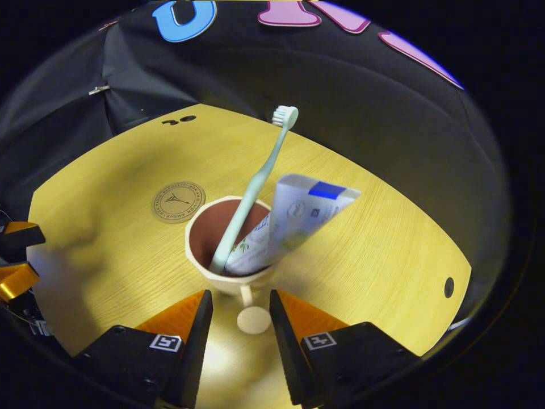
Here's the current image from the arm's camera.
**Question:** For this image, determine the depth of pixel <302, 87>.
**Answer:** 0.301 meters

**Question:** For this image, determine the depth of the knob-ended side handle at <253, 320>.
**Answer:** 0.087 meters

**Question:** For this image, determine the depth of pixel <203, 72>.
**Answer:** 0.388 meters

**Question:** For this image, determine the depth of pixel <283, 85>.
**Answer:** 0.321 meters

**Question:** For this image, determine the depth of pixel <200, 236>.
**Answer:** 0.146 meters

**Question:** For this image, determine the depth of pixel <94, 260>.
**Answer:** 0.158 meters

